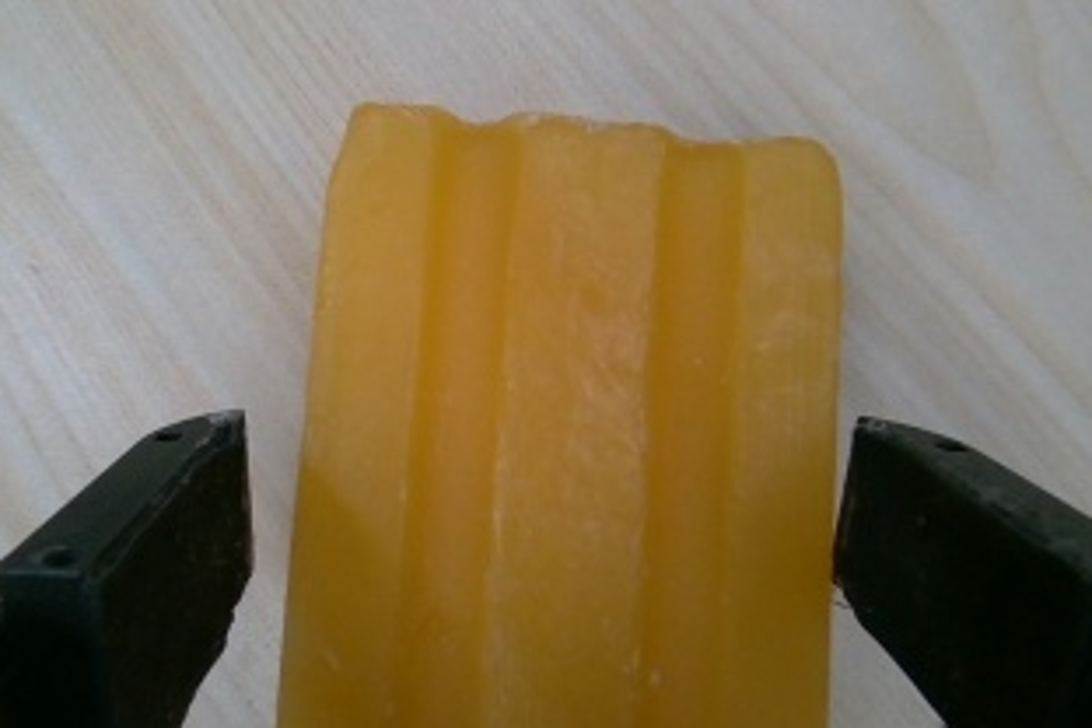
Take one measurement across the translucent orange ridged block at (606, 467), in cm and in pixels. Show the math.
Actual span ≈ 6.6 cm
Edges: (301, 458), (833, 475)
Span in the image = √((833 - 301)² + (475 - 458)²) = 532 px
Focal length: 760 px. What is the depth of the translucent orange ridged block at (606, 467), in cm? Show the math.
Distance from the camera = focal length × actual span / span in the image = 760 × 6.6 / 532 = 9.4 cm
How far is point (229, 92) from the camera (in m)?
0.134
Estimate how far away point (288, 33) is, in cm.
13.5
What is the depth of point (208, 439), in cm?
8.4
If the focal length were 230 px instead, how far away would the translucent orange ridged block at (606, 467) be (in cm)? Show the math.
Distance from the camera = focal length × actual span / span in the image = 230 × 6.6 / 532 = 2.9 cm
